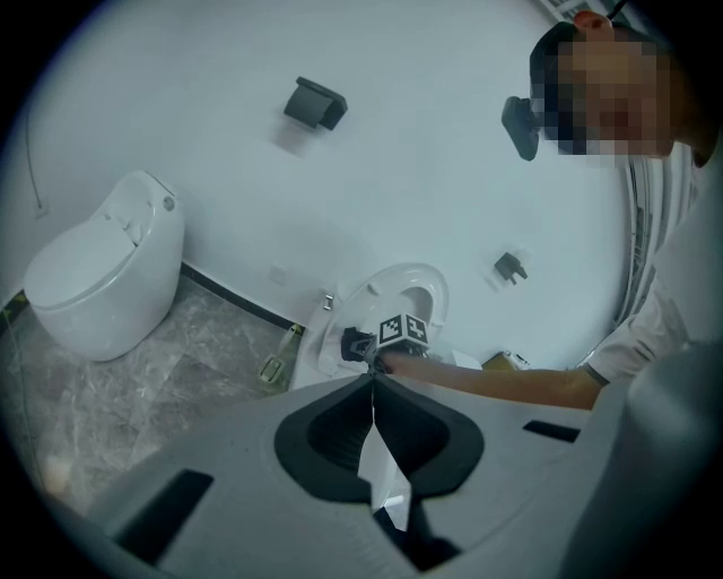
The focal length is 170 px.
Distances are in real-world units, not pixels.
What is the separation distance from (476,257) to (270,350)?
1.17 m

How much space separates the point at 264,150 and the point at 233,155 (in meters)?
0.15

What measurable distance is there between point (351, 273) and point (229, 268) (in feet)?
2.13

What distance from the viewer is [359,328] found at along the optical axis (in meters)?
0.47

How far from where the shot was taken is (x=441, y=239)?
2.349 ft

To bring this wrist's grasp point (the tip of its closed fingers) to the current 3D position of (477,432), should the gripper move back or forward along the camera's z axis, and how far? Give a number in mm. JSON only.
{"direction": "back", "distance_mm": 67}

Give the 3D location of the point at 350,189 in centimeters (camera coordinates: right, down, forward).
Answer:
(-6.4, -38.2, 59.9)

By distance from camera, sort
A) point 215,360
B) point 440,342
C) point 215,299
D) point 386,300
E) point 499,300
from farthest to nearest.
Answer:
point 440,342 > point 499,300 > point 215,299 > point 215,360 > point 386,300

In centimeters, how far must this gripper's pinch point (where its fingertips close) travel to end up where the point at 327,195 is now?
66.9

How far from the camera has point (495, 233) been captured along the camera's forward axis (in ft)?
2.29

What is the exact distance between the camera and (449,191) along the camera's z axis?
0.60 meters

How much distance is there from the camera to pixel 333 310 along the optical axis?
494 millimetres

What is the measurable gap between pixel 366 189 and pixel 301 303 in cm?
64.2

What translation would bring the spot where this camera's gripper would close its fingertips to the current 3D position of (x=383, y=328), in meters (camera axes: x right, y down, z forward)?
(0.024, 0.026, 0.226)

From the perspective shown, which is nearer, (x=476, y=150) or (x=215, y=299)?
(x=476, y=150)

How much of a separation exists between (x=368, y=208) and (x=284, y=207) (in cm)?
34.6

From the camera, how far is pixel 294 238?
2.265 feet

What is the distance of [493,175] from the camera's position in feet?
1.82

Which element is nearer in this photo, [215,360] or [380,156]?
[380,156]

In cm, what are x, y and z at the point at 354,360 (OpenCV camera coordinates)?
(-3.4, 18.2, 41.7)

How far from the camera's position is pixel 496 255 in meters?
0.76

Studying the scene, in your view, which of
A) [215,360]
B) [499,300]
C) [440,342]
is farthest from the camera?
[440,342]

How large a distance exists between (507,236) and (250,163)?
1.21 m

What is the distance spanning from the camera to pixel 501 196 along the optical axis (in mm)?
599

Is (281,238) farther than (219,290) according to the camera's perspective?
No

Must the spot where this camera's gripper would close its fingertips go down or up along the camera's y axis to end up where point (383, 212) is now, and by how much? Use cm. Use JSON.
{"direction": "up", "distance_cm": 36.3}

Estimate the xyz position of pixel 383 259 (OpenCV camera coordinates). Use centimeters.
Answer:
(7.3, -13.3, 76.1)
